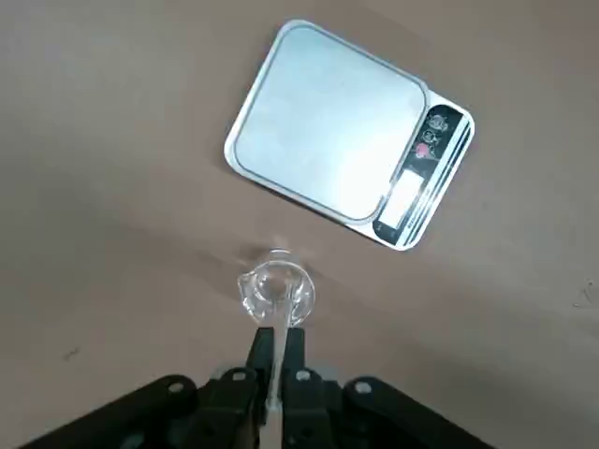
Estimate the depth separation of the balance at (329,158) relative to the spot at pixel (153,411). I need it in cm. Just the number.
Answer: 22.9
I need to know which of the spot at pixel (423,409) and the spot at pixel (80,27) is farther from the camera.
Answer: spot at pixel (80,27)
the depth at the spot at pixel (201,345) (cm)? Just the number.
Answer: 37.1
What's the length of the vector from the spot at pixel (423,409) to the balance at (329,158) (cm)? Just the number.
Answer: 25.4
